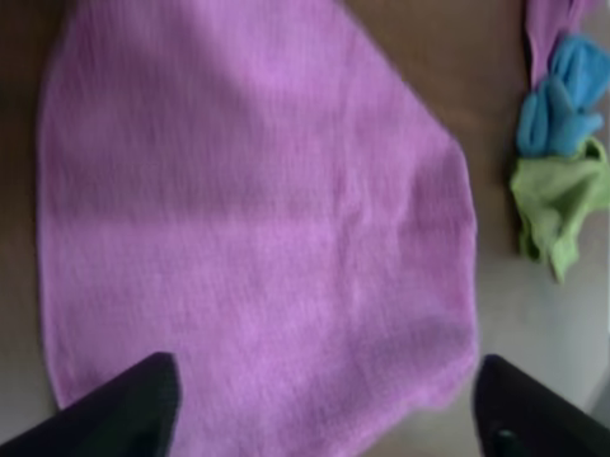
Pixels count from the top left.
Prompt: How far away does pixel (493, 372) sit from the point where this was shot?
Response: Approx. 8.4 cm

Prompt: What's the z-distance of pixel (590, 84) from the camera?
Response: Approx. 47.5 cm

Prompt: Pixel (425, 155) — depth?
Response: Approx. 29.3 cm

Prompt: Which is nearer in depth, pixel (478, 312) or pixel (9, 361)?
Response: Pixel (9, 361)

